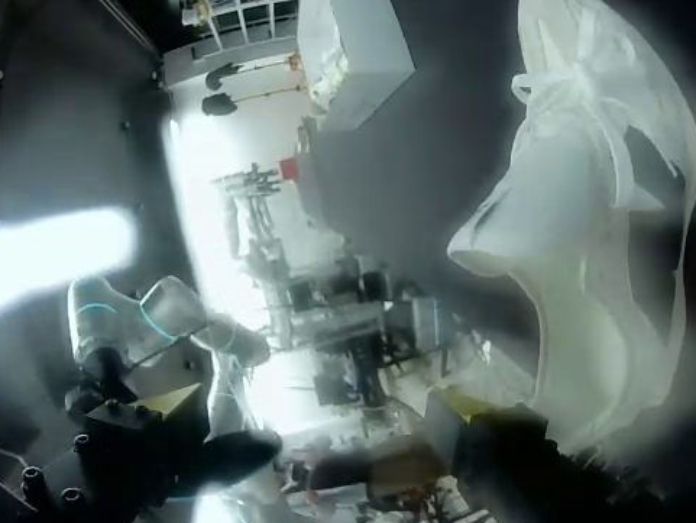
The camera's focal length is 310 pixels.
[request] If you measured from the camera, would the surface at (258, 115) or the surface at (99, 203) be closer? Return JSON.
[reply] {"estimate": "surface at (99, 203)"}
[request] If you measured from the camera, would the surface at (334, 190) or the surface at (168, 254) be closer? Return JSON.
[reply] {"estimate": "surface at (334, 190)"}
[request] If you measured from the camera, would the surface at (423, 354) or the surface at (142, 152) be closer? Return JSON.
[reply] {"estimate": "surface at (423, 354)"}
[request] Less than 200 cm between the lens and the surface at (155, 113)? Return JSON.
[reply] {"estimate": false}
[request] Say how far the surface at (168, 254) is from the surface at (423, 354). Give it in cm. Roughly is fine. Return JSON.
[reply] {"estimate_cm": 404}
[request] Please determine how far apart the surface at (334, 190) and the surface at (155, 113) are. Give it in cm. Roughly is fine. Return JSON.
[reply] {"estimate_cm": 448}
[request] In three-dimensional space, how far apart are the surface at (142, 152) and the surface at (99, 203) in cm? Roughly is fine. Return JSON.
[reply] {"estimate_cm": 157}
